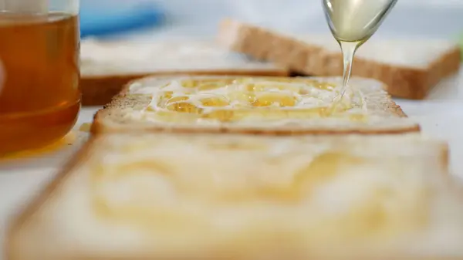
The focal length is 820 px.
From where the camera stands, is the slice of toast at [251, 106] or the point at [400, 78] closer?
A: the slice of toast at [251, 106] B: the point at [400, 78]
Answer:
A: the slice of toast at [251, 106]
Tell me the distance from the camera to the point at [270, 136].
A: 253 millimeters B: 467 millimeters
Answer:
A: 253 millimeters
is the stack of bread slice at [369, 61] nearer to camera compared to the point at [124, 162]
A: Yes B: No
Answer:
B: No
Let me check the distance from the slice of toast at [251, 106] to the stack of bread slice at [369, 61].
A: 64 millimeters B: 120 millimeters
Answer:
B: 120 millimeters
